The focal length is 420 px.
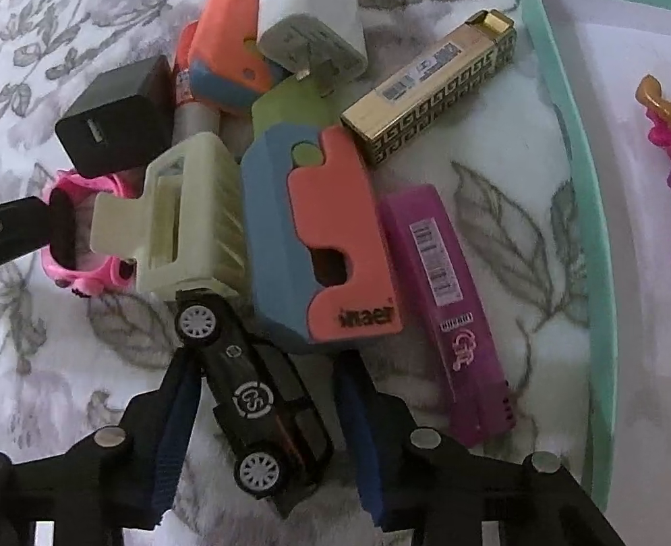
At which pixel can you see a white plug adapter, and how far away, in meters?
(309, 17), 0.122 meters

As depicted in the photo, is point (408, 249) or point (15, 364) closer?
point (408, 249)

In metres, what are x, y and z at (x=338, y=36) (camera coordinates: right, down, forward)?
(0.004, -0.083, 0.131)

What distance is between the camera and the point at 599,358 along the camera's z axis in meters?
0.100

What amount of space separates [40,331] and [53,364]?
0.063 ft

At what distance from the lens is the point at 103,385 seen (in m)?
0.144

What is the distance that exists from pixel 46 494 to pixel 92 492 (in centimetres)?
1.3

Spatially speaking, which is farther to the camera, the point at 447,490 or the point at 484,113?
the point at 484,113

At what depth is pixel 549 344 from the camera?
0.119 m

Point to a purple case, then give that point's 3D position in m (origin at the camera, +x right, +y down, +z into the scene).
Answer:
(450,301), at (0.034, 0.008, 0.118)

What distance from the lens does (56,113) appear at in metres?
0.187

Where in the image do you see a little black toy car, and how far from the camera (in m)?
[255,401], 0.101 m

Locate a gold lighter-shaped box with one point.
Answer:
(437,85)

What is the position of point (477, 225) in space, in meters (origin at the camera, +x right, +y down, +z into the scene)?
(0.048, -0.015, 0.133)

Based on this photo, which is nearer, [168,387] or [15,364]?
[168,387]

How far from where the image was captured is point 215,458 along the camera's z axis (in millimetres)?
129

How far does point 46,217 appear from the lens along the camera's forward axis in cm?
12.4

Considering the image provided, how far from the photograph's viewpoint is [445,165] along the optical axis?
0.460 ft

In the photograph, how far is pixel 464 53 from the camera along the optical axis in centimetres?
12.8

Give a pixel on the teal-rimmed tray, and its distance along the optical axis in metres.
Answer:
(585, 206), 0.110 metres

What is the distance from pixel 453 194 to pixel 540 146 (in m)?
0.040

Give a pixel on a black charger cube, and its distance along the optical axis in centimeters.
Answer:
(119, 118), 13.2 centimeters

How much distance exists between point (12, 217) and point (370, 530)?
153 mm
